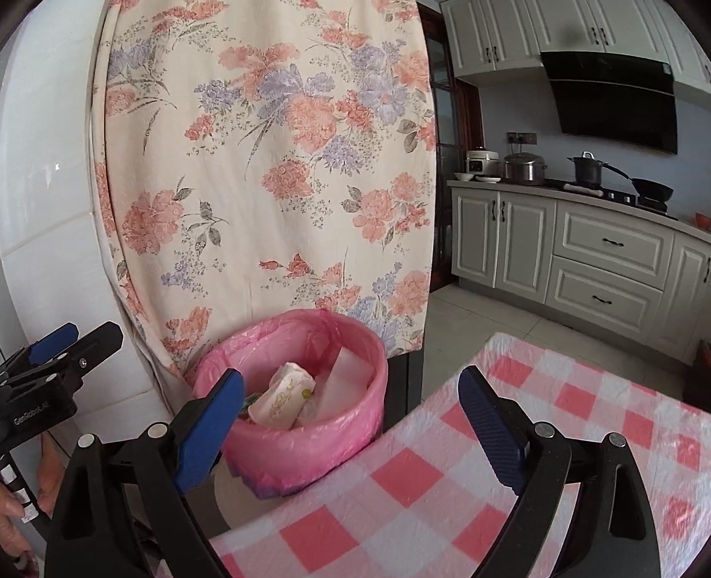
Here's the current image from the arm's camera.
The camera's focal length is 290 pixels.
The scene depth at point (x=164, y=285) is 353 millimetres.
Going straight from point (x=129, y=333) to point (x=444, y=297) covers 1897 millimetres.
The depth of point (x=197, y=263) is 401 millimetres.
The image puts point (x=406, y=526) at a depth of 192 millimetres.
